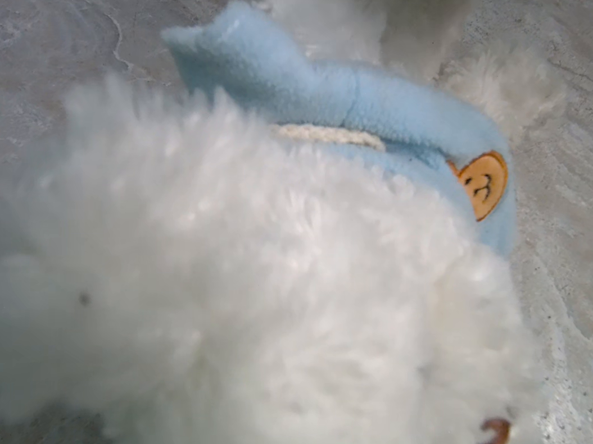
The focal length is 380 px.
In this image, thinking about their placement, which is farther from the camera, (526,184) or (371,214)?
(526,184)

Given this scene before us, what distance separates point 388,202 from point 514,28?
0.327 m

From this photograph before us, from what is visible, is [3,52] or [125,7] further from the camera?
[125,7]

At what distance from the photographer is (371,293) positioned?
73 mm

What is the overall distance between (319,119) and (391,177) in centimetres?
2.6

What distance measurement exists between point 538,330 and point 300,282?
0.618 ft

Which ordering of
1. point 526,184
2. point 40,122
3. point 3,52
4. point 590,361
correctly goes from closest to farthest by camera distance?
point 590,361, point 526,184, point 40,122, point 3,52

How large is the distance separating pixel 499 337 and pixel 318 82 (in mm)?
82

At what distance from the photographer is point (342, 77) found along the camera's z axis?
0.365 feet

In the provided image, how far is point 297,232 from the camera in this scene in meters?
0.072

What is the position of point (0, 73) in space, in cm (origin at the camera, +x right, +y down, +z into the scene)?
(-21.4, -10.1, 30.2)

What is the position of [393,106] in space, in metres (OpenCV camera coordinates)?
(0.030, -0.033, 0.116)

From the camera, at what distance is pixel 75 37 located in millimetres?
322

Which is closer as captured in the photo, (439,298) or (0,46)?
(439,298)

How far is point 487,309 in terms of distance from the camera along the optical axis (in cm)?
9.5

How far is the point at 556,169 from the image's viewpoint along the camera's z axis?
0.815ft

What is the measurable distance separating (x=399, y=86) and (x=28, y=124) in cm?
26.4

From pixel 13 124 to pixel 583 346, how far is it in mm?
377

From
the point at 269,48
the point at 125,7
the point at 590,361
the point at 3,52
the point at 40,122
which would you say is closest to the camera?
the point at 269,48

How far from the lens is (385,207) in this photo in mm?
90

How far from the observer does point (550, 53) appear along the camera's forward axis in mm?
309

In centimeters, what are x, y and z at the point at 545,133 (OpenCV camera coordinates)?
(18.2, -6.0, 26.5)

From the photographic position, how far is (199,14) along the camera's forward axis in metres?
0.336
